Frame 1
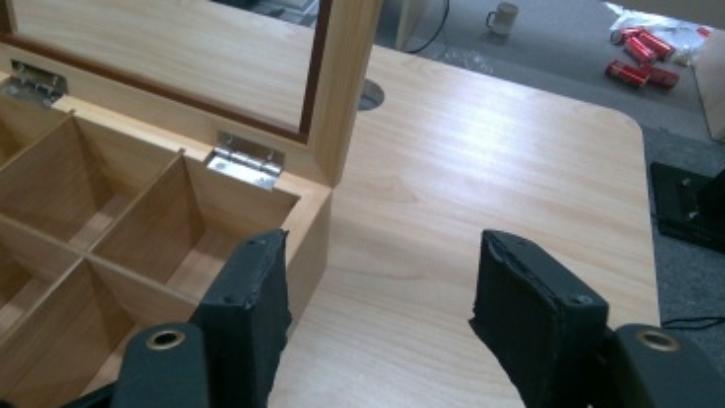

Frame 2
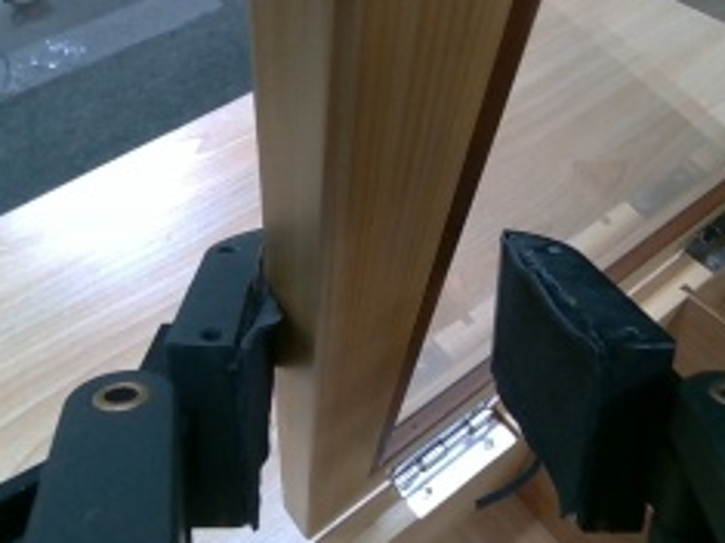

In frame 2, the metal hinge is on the right.
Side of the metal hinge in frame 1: left.
